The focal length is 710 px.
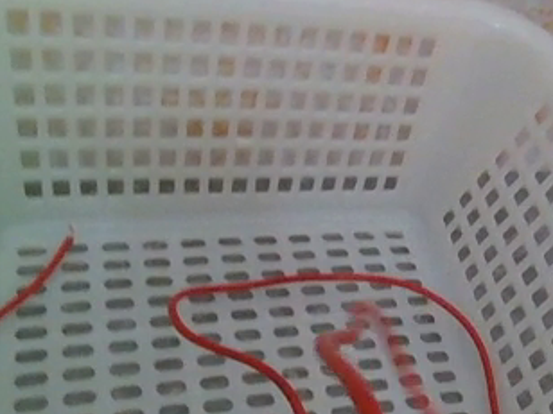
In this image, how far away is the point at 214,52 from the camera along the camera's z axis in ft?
0.916

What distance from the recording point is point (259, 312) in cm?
29.3

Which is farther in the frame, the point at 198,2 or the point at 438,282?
the point at 438,282

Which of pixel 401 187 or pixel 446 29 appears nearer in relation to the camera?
pixel 446 29

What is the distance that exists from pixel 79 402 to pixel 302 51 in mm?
157

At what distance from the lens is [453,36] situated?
0.293 metres

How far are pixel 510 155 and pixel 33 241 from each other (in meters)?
0.199

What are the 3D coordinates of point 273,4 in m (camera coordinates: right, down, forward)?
(0.000, -0.076, 0.272)

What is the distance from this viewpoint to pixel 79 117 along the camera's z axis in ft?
0.930

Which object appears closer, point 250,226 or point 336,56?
point 336,56

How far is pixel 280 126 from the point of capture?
306 millimetres

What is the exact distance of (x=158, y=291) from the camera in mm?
292

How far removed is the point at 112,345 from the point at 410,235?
14.3 centimetres

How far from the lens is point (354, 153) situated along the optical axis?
32.1 cm

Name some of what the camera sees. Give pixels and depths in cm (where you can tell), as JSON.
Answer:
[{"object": "basket floor", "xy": [169, 409], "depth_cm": 26.0}, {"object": "single red cable", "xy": [363, 400]}]

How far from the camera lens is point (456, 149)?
316mm

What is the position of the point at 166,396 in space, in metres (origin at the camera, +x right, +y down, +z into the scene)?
(-0.040, 0.070, 0.263)

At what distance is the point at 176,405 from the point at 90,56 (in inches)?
5.16
